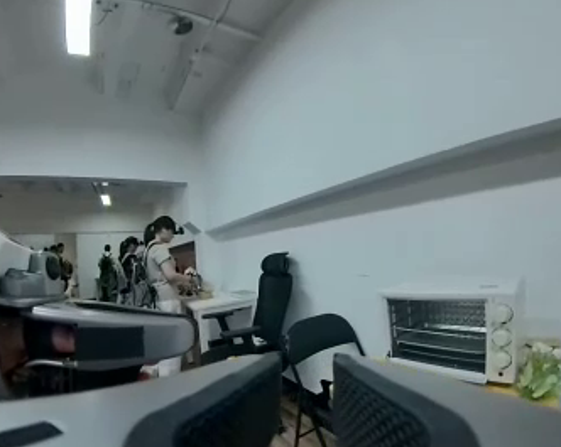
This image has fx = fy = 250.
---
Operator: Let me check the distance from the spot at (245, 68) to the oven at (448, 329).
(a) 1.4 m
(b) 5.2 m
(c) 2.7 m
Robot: (c)
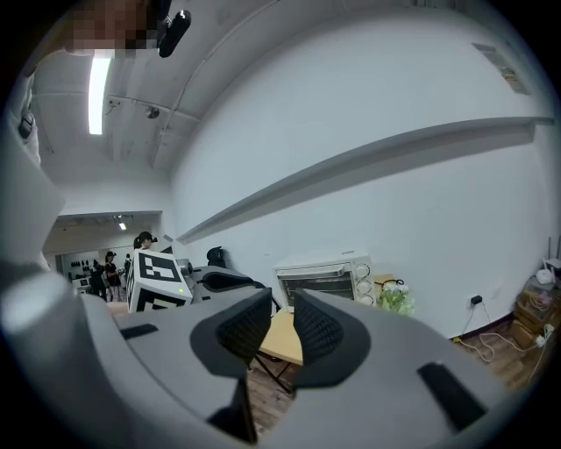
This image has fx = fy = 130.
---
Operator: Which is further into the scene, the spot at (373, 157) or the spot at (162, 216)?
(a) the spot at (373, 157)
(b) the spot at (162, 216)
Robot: (b)
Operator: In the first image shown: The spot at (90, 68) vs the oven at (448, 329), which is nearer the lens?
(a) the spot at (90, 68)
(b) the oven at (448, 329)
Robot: (b)
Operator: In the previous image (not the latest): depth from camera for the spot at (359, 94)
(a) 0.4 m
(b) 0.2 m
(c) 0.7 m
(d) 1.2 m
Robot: (d)
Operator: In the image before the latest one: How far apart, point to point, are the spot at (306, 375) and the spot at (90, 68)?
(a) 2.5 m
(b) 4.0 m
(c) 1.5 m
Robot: (b)
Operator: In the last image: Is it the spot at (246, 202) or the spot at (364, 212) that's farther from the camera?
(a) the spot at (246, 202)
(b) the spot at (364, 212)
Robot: (a)
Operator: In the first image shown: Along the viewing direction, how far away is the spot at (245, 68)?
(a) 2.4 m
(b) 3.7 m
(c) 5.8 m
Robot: (a)
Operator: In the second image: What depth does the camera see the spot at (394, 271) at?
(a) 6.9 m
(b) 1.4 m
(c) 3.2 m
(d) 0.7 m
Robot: (d)
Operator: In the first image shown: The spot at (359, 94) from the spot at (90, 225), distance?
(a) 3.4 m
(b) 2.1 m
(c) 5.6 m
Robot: (c)
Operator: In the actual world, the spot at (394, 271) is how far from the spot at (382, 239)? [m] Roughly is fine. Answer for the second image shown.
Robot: 0.2 m
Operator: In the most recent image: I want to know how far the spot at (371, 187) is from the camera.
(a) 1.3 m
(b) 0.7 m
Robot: (b)
